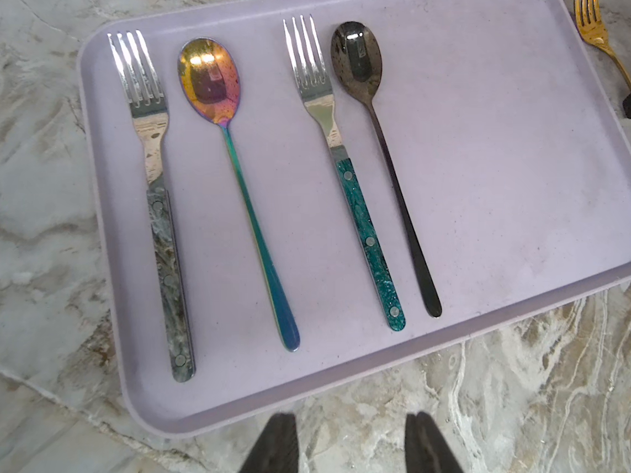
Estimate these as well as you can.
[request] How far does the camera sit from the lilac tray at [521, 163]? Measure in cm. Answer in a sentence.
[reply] It's roughly 26.6 cm from the lens.
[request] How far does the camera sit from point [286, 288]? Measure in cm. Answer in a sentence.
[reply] It's roughly 25.0 cm from the lens.
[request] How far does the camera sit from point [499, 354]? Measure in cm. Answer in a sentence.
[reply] It's roughly 24.3 cm from the lens.
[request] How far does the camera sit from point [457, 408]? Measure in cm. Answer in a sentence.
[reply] It's roughly 23.7 cm from the lens.
